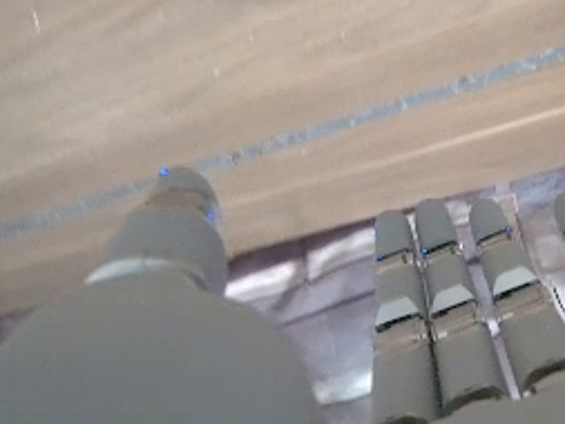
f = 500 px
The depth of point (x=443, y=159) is 0.499 meters.
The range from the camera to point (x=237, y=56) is 0.327 meters.
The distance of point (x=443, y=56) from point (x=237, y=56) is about 0.129 meters.
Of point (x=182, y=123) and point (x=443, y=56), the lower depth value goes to point (x=443, y=56).
